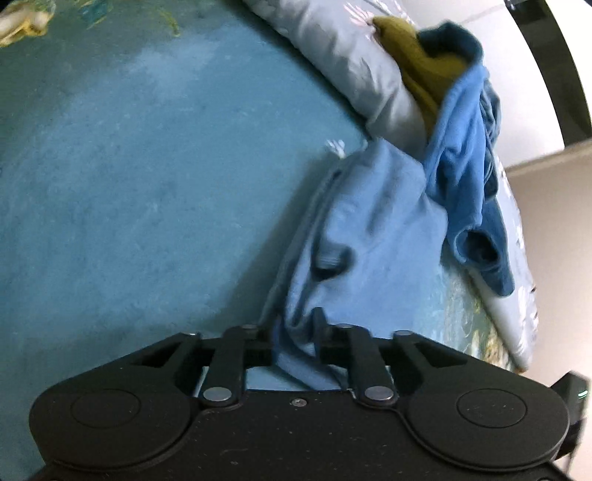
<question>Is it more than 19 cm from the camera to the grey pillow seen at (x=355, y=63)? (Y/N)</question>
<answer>Y</answer>
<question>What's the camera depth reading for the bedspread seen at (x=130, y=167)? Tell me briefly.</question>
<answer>Roughly 15.1 cm from the viewpoint.</answer>
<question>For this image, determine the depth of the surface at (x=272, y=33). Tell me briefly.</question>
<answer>Maybe 26.8 cm.</answer>
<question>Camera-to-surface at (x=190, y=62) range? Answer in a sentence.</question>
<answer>The depth is 19.3 cm.</answer>
